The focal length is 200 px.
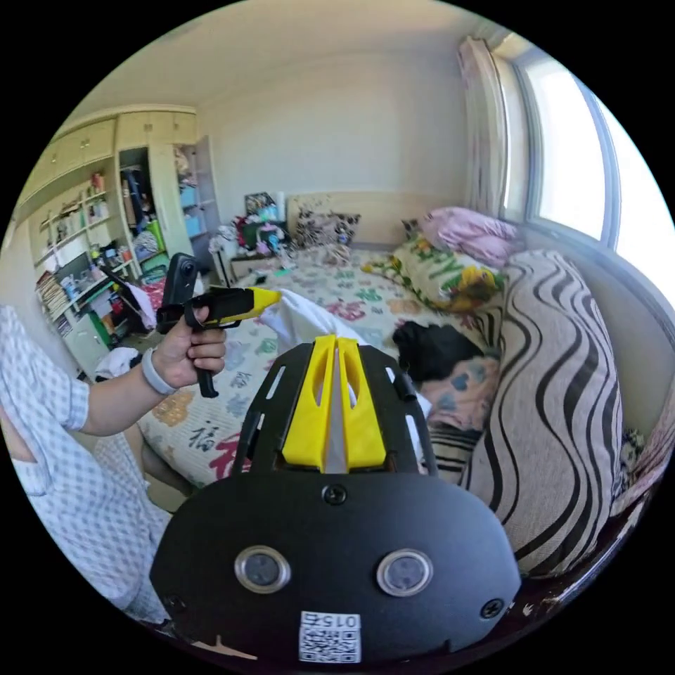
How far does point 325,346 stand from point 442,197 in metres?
2.197

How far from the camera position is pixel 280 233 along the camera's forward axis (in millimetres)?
1850

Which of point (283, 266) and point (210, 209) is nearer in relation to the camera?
point (283, 266)

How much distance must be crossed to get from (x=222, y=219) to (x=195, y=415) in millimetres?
2763

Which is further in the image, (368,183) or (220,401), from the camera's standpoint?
(368,183)

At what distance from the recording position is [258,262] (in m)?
1.817

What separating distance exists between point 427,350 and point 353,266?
108.5cm

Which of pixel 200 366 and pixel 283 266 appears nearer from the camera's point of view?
pixel 200 366

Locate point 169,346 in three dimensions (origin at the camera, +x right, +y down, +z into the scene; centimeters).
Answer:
(-20.1, 0.2, 18.8)

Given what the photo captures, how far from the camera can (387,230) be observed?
1.773 metres

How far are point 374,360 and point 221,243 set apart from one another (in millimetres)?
2414

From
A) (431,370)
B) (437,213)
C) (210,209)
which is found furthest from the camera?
(210,209)

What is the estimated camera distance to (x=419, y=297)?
1005 millimetres

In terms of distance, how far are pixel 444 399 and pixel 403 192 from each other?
199.7 cm

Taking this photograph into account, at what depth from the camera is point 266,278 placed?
1.360 meters

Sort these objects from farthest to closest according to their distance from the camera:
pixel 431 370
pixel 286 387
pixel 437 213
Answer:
pixel 437 213 → pixel 431 370 → pixel 286 387

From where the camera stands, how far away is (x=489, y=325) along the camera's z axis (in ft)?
2.324

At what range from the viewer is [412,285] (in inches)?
43.32

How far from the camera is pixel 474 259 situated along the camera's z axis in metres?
0.812

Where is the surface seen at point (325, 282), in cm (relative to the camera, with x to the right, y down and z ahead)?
(-6.9, -39.8, 121.4)

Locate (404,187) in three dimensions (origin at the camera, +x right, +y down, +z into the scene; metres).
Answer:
(0.664, -1.537, 1.503)

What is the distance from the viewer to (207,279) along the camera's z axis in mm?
2403

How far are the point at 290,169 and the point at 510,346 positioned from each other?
99.23 inches
